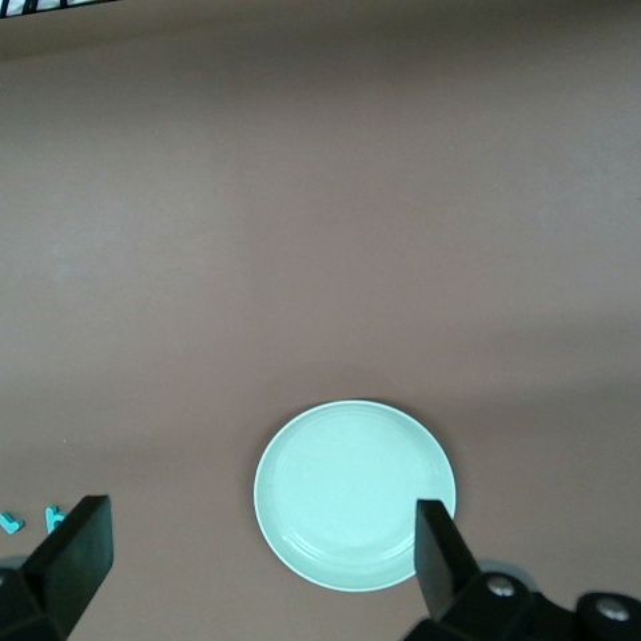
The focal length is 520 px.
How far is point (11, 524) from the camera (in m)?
0.557
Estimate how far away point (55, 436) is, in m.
0.550
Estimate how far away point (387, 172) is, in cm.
49.4
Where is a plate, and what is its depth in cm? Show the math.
Pixel: (342, 477)
Edges: (299, 573), (404, 413)
Span in pixels = √((404 - 299)² + (573 - 413)²) = 191 px
Physical span ≈ 19.8 cm
Distance = focal length × physical span / span in pixels = 520 × 19.8 / 191 = 53.9 cm
